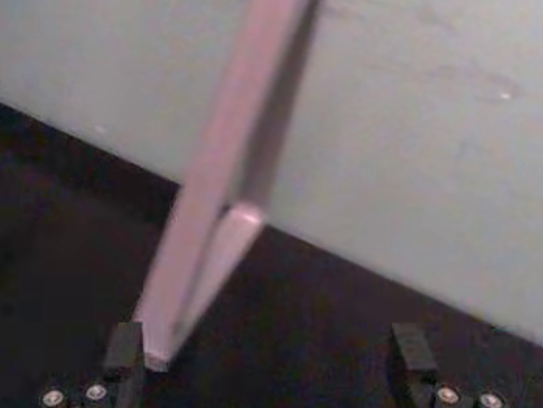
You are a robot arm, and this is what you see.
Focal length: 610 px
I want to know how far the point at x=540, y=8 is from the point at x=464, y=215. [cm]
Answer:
14.3 cm or so.
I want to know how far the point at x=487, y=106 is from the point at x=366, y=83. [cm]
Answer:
7.7 cm or so.
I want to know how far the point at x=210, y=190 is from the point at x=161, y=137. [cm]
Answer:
19.8 cm or so.
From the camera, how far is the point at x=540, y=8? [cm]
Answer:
It's about 35.8 cm away.
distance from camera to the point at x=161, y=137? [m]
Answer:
Roughly 0.472 m.
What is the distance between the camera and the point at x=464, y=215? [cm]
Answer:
The camera is 42.7 cm from the point at x=464, y=215.
